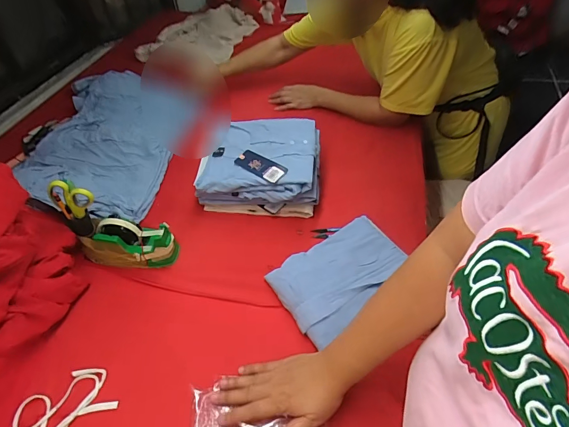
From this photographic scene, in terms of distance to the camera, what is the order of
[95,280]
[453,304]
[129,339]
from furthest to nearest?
1. [95,280]
2. [129,339]
3. [453,304]

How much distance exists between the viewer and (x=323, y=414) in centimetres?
48.7

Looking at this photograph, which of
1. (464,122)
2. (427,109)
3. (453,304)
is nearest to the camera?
(453,304)

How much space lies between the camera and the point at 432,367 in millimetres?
372

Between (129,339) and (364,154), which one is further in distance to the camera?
(364,154)

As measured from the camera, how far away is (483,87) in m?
1.032

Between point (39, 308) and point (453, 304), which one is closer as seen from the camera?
point (453, 304)

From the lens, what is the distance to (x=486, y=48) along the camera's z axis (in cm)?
98.8

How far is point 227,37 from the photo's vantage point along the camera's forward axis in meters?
1.416

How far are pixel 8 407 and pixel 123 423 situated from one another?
17.0 cm

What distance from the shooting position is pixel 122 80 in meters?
1.084

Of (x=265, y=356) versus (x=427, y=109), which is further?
(x=427, y=109)

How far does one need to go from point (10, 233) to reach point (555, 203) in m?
0.644

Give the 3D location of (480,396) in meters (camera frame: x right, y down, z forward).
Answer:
(0.142, 0.134, 0.272)

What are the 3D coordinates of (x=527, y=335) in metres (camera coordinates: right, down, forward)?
(0.152, 0.077, 0.235)

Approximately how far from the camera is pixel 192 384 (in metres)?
0.551

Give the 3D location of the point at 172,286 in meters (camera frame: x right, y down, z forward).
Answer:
(-0.212, 0.138, 0.671)

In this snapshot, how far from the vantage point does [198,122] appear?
3.563 ft

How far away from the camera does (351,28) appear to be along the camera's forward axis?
101.5 cm

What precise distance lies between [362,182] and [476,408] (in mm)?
677

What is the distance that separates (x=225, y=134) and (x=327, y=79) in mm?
504

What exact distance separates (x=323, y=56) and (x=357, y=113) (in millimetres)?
228

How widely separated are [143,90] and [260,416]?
95.6 centimetres
